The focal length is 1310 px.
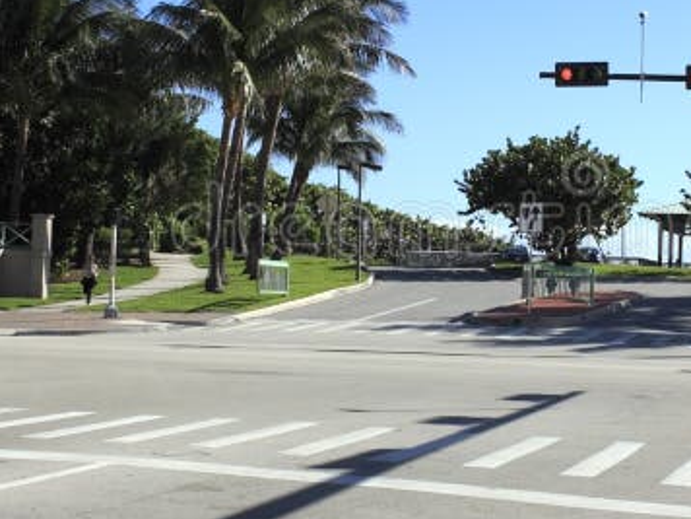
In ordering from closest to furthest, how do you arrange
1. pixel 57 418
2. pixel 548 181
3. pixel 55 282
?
pixel 57 418 → pixel 55 282 → pixel 548 181

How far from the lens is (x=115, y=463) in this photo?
12124mm

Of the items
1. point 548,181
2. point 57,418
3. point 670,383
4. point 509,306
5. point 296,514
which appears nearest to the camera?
point 296,514

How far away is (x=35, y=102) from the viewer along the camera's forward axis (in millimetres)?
47933

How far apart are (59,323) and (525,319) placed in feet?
44.9

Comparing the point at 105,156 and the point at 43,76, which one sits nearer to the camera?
the point at 43,76

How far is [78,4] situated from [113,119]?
4583 millimetres

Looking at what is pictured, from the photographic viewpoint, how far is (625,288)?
2098 inches

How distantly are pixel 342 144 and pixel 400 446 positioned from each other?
55212 mm

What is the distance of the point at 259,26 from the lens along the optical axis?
145 feet

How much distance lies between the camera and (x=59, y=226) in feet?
181

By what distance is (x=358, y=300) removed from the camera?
4943 cm

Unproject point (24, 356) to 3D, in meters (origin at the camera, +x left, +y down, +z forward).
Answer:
(6.23, 1.88, 26.33)

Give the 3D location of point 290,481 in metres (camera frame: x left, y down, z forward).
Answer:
(0.46, 1.87, 11.24)

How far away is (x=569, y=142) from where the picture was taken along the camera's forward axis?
2789 inches

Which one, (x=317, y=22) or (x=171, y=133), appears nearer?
(x=317, y=22)

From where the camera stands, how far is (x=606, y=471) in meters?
11.9

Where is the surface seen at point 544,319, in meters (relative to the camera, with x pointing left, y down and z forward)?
(-5.98, 1.81, 39.05)

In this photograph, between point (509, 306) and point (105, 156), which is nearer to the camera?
point (509, 306)

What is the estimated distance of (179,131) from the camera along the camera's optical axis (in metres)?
65.5

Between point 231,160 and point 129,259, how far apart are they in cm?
1580

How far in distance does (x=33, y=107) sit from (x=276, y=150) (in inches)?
776

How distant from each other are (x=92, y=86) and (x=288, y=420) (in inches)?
1387
